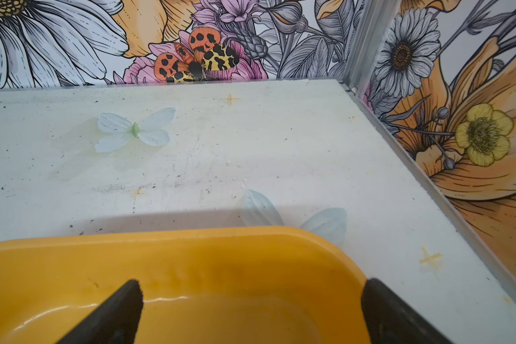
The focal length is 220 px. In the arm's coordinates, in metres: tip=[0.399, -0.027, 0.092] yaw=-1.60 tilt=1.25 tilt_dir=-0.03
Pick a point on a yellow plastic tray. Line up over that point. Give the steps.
Yellow plastic tray: at (262, 289)
Where the gripper would land: (247, 335)
Offset right in the image ≈ 0.010 m
Offset up in the image ≈ 0.025 m
Image right, in the arm's axes = (cos(yaw), sin(yaw)) = (cos(-1.60), sin(-1.60)) = (-0.029, -1.000)
Image up, in the arm's axes = (-sin(yaw), cos(yaw)) = (1.000, -0.029)
Move = offset right * image right + offset up * image up = 0.010 * (-0.029, -1.000) + 0.025 * (1.000, -0.029) = (0.025, -0.011) m
Target = tip + move = (0.399, -0.027) + (0.025, -0.011) = (0.424, -0.038) m
Length of the move = sqrt(0.025^2 + (-0.011)^2) = 0.027 m
Lined up already (within 0.02 m)? 0.027 >= 0.02, so no
